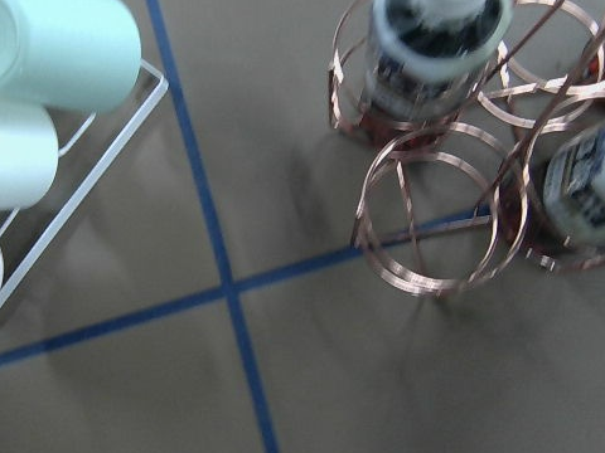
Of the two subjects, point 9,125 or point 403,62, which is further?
point 9,125

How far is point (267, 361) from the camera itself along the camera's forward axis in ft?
1.360

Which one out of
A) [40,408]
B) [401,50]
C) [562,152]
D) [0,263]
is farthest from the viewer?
[40,408]

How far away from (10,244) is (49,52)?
0.187 metres

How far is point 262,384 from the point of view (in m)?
0.412

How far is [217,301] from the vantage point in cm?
42.3

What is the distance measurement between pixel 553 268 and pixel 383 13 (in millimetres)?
239

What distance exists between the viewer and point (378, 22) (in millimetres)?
265

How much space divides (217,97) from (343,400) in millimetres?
243

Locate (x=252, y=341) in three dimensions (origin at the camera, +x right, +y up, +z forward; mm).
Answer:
(-36, -82, 417)

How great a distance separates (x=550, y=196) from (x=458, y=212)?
110 millimetres

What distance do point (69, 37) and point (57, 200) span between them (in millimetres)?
162

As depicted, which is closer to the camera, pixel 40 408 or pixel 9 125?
pixel 9 125

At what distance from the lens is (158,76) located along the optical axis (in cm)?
44.3

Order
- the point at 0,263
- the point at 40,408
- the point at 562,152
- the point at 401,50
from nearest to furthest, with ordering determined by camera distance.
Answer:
the point at 401,50, the point at 562,152, the point at 0,263, the point at 40,408

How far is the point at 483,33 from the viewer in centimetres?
25.6

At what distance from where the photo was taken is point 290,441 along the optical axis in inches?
15.95

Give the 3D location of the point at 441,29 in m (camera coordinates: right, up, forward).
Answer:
(0.059, 0.084, 0.251)

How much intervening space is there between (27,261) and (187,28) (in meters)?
0.218

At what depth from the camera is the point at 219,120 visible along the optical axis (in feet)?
1.461

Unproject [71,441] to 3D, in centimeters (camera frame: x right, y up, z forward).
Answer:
(-16.5, -15.4, 41.2)

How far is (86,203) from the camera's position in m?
0.440
